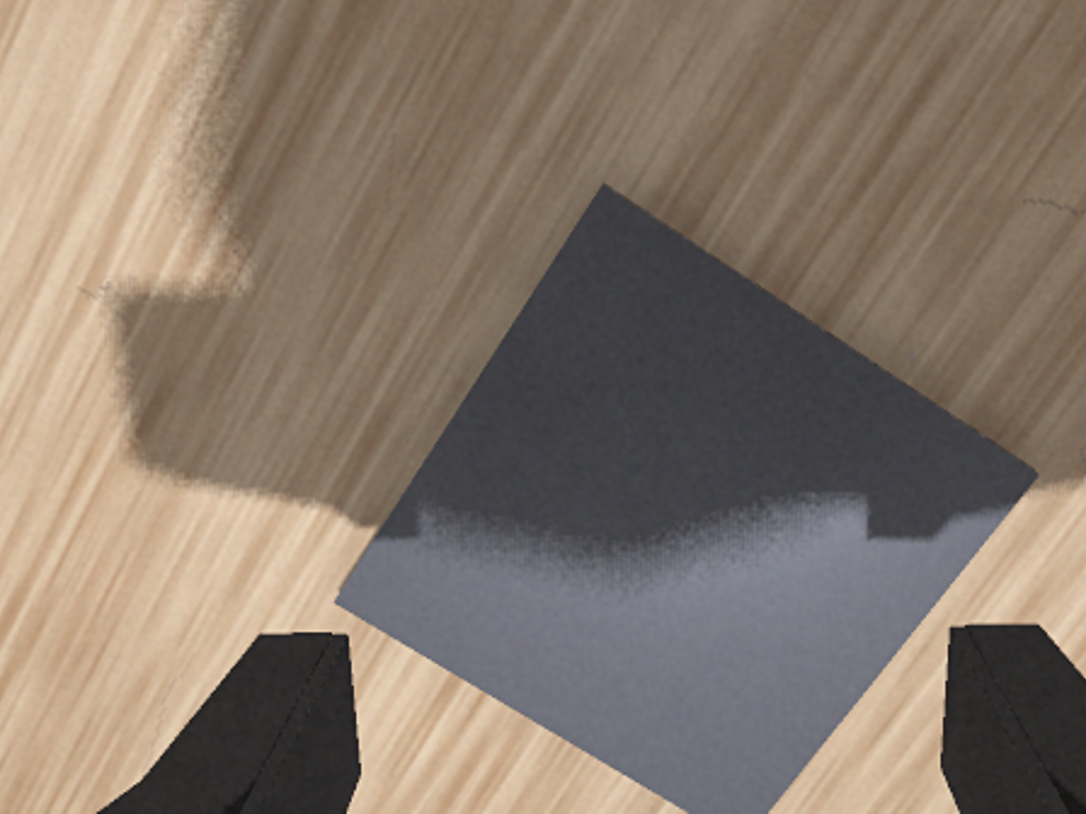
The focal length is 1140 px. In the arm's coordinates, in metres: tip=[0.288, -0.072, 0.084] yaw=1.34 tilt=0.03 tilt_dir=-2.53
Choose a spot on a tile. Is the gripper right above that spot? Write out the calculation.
Tile: pixel (679, 519)
Going straight down, the gripper lands at: (655, 527)
Gap right in the image ≈ 0.004 m
Gap up in the image ≈ 0.002 m
Image right, in the arm's axes = (cos(yaw), sin(yaw)) = (cos(1.34), sin(1.34)) = (0.229, 0.973)
Image up, in the arm's axes = (-sin(yaw), cos(yaw)) = (-0.973, 0.229)
Move = gap right × image right + gap up × image up = 0.004 × (0.229, 0.973) + 0.002 × (-0.973, 0.229) = (-0.001, 0.004) m
New position = tip + move = (0.288, -0.072) + (-0.001, 0.004) = (0.287, -0.068) m
Length of the move = √((-0.001)² + 0.004²) = 0.004 m
Lined up (within 0.02 m)? 0.004 < 0.02, so yes
